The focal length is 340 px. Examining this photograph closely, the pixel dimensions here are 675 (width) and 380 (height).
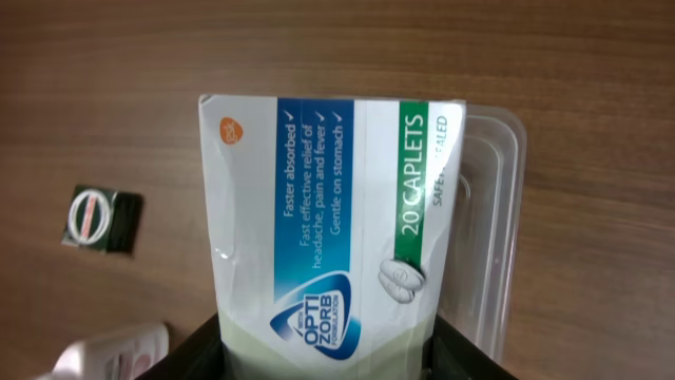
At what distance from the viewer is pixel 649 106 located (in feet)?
0.88

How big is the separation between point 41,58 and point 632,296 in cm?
68.2

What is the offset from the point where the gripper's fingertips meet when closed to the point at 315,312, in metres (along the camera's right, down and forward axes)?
(-0.004, -0.009, -0.024)

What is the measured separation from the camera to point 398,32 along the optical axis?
12.95 inches

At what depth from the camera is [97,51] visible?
422 millimetres

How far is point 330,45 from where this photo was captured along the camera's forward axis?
344mm

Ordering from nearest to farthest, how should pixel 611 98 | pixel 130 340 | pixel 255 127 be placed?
pixel 255 127, pixel 611 98, pixel 130 340

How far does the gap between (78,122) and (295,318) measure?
1.540 ft

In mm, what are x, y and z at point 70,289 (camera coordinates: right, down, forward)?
(-295, 113, 377)

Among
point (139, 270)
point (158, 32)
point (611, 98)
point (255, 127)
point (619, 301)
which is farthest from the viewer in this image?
point (158, 32)

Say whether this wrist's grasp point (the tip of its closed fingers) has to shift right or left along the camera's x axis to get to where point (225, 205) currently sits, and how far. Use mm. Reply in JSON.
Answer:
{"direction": "left", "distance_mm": 22}

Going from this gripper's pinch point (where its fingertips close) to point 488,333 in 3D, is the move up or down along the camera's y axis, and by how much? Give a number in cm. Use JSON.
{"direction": "down", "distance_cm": 8.0}

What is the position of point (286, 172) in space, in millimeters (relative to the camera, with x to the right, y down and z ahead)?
(-10, -3, 69)

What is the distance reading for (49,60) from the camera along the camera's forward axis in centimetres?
44.0

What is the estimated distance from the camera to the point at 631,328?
250 millimetres

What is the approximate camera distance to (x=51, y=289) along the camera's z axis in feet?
1.26

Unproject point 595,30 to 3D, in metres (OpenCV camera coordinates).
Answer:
(0.220, -0.134, 0.286)

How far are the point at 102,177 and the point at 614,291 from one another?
0.50 m

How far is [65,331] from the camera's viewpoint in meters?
0.37

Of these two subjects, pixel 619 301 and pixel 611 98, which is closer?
pixel 619 301

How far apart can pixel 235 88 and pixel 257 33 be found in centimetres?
6.5

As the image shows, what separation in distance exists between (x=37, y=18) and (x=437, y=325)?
62.6 centimetres

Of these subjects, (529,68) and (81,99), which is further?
(81,99)

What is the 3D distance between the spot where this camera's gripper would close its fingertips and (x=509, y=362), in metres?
0.24

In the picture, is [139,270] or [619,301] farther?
[139,270]

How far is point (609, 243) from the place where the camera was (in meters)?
0.26

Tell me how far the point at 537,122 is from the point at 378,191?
27.8cm
